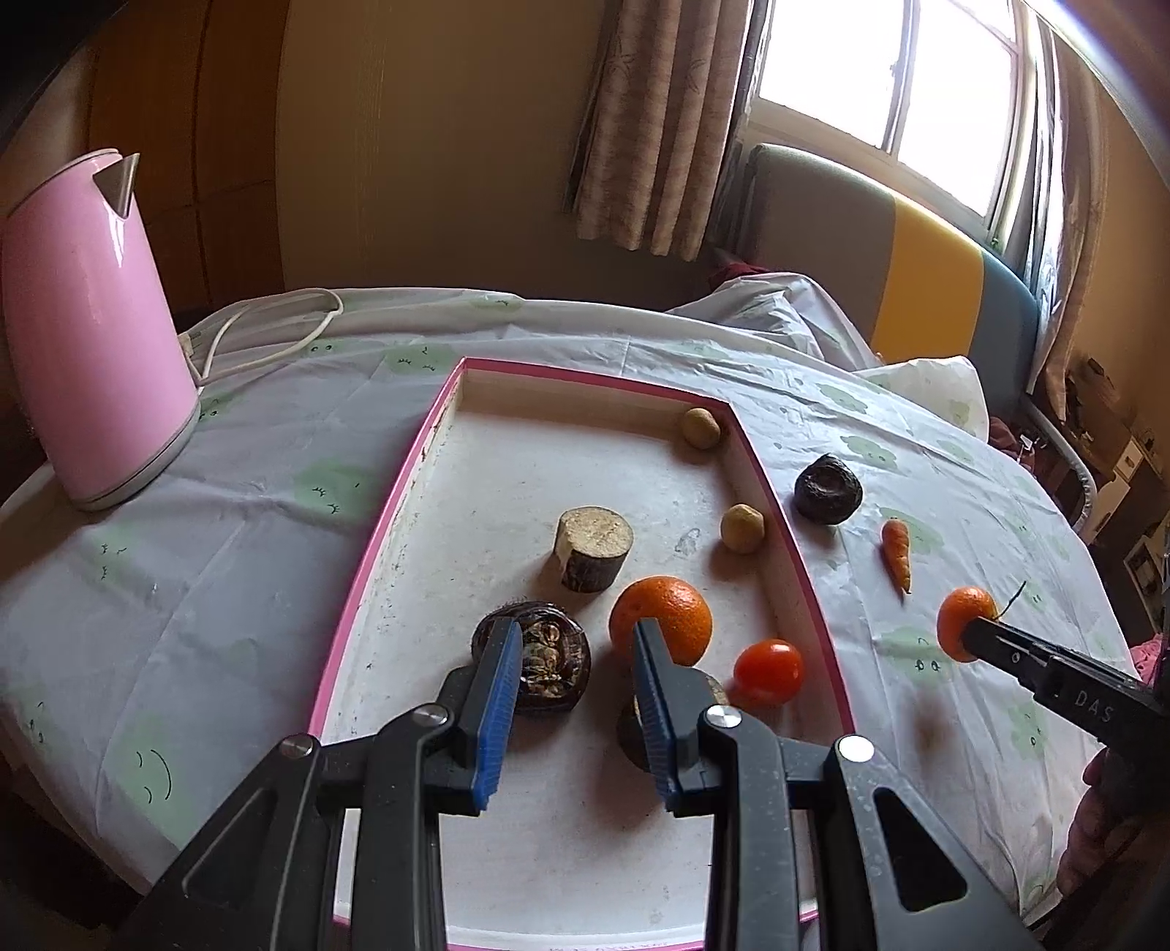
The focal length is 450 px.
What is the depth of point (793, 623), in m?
0.190
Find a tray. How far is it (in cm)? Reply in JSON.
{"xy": [575, 856], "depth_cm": 11.7}
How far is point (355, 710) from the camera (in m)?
0.140
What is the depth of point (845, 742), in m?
0.062
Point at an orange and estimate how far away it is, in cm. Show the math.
Location: (667, 599)
Edge pixels: (611, 614), (712, 623)
Size in the image = sqrt((712 - 611)**2 + (623 - 614)**2) = 101 px
True size ~ 3.8 cm
Depth = focal length * true size / size in the image = 450 * 3.8 / 101 = 16.9 cm
